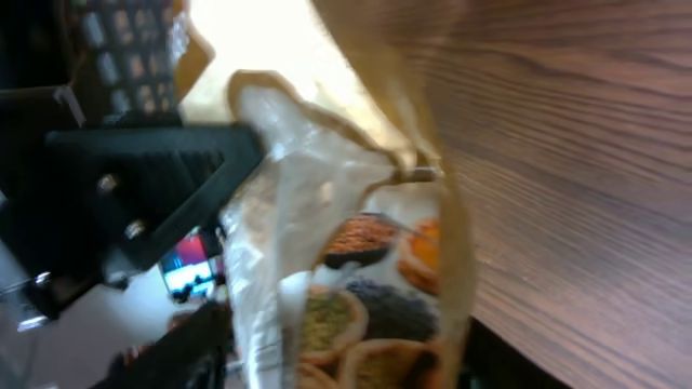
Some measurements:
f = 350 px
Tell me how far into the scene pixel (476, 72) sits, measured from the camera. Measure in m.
0.247 metres
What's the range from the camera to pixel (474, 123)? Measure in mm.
261 millimetres
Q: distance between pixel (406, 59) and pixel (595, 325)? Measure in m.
0.242 metres
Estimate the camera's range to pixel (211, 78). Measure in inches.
4.8 inches
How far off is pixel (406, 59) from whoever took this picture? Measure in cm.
30.6 centimetres
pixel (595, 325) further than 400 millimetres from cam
nope
